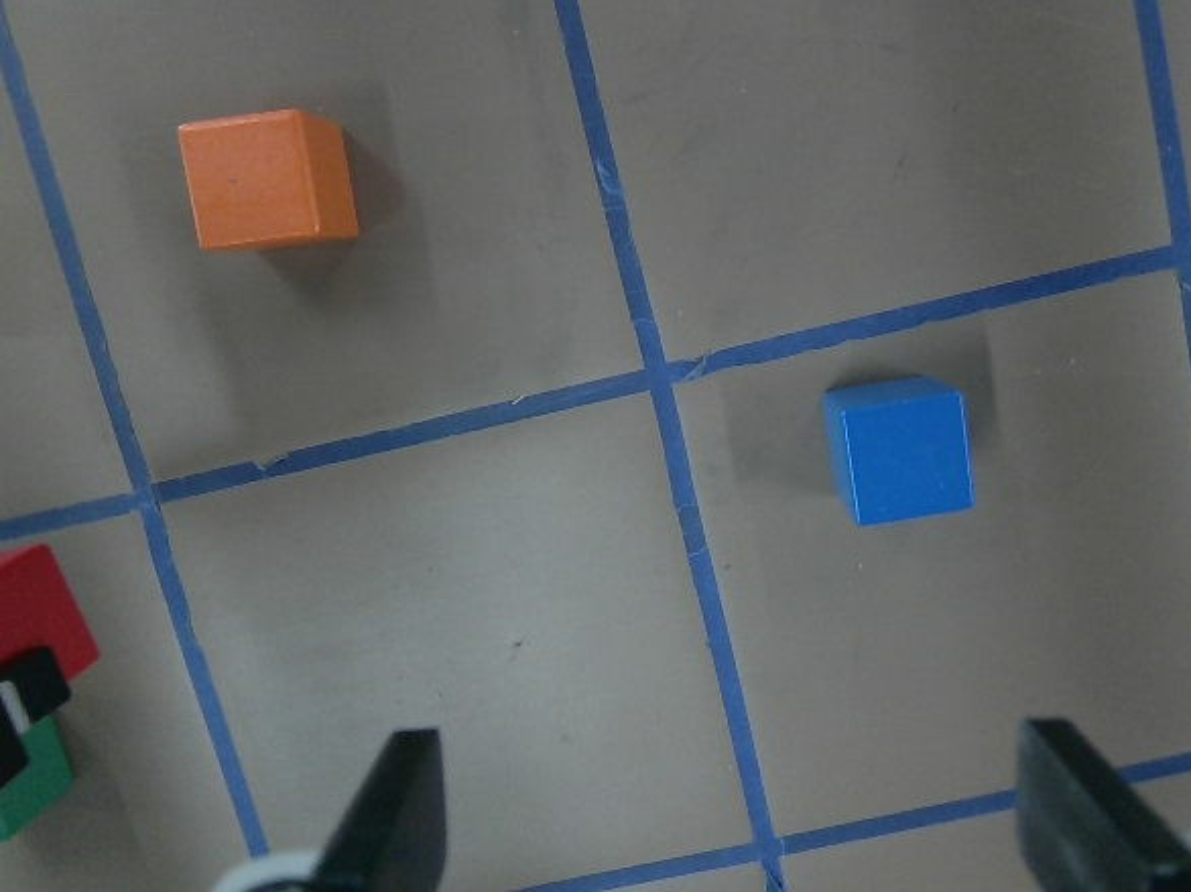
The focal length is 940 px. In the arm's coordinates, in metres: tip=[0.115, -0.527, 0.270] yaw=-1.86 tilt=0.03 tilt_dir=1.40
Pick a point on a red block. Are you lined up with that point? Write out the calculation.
Red block: at (37, 608)
Going straight down, the gripper lands at: (702, 472)
Offset right in the picture ≈ -0.240 m
Offset up in the picture ≈ -0.029 m
Picture right, in the arm's axes = (cos(yaw), sin(yaw)) = (cos(-1.86), sin(-1.86)) = (-0.285, -0.958)
Picture up, in the arm's axes = (-sin(yaw), cos(yaw)) = (0.958, -0.285)
Move = offset right * picture right + offset up * picture up = -0.240 * (-0.285, -0.958) + (-0.029) * (0.958, -0.285) = (0.041, 0.238) m
Goal = tip + move = (0.115, -0.527) + (0.041, 0.238) = (0.156, -0.289) m
Length of the move = sqrt(0.041^2 + 0.238^2) = 0.242 m
Lined up (within 0.02 m)? 0.242 >= 0.02, so no
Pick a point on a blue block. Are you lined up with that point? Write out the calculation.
Blue block: at (897, 433)
Going straight down, the gripper lands at: (702, 472)
Offset right in the picture ≈ 0.078 m
Offset up in the picture ≈ 0.024 m
Picture right, in the arm's axes = (cos(yaw), sin(yaw)) = (cos(-1.86), sin(-1.86)) = (-0.285, -0.958)
Picture up, in the arm's axes = (-sin(yaw), cos(yaw)) = (0.958, -0.285)
Move = offset right * picture right + offset up * picture up = 0.078 * (-0.285, -0.958) + 0.024 * (0.958, -0.285) = (0.001, -0.082) m
Goal = tip + move = (0.115, -0.527) + (0.001, -0.082) = (0.116, -0.609) m
Length of the move = sqrt(0.001^2 + (-0.082)^2) = 0.082 m
Lined up (within 0.02 m)? 0.082 >= 0.02, so no
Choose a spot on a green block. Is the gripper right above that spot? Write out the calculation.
Green block: at (47, 779)
Going straight down, the gripper lands at: (702, 472)
Offset right in the picture ≈ -0.315 m
Offset up in the picture ≈ -0.145 m
Picture right, in the arm's axes = (cos(yaw), sin(yaw)) = (cos(-1.86), sin(-1.86)) = (-0.285, -0.958)
Picture up, in the arm's axes = (-sin(yaw), cos(yaw)) = (0.958, -0.285)
Move = offset right * picture right + offset up * picture up = -0.315 * (-0.285, -0.958) + (-0.145) * (0.958, -0.285) = (-0.049, 0.343) m
Goal = tip + move = (0.115, -0.527) + (-0.049, 0.343) = (0.066, -0.184) m
Length of the move = sqrt((-0.049)^2 + 0.343^2) = 0.346 m
Lined up (within 0.02 m)? 0.346 >= 0.02, so no
